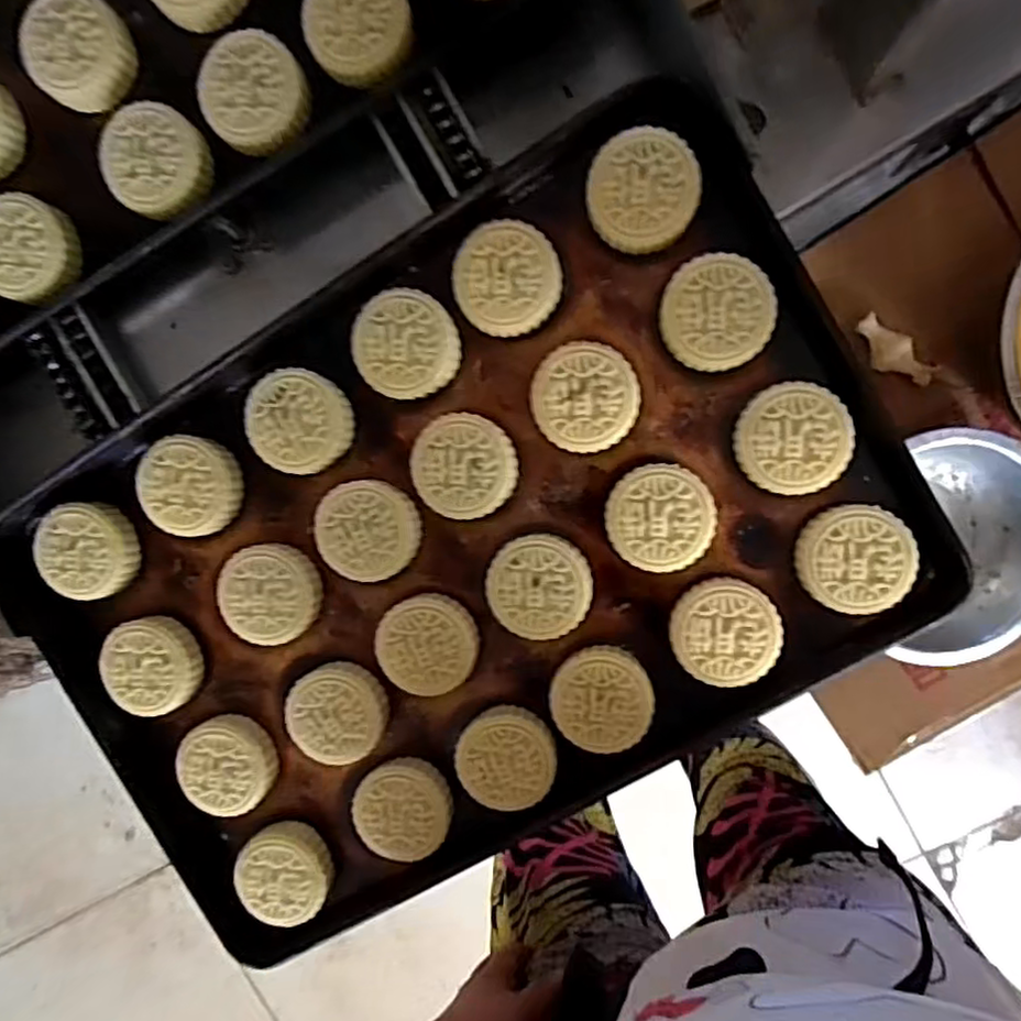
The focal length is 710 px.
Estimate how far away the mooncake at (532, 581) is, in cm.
49.9
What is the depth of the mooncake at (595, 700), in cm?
50.1
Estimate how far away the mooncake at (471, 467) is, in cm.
49.6
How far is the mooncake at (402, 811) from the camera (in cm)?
52.4
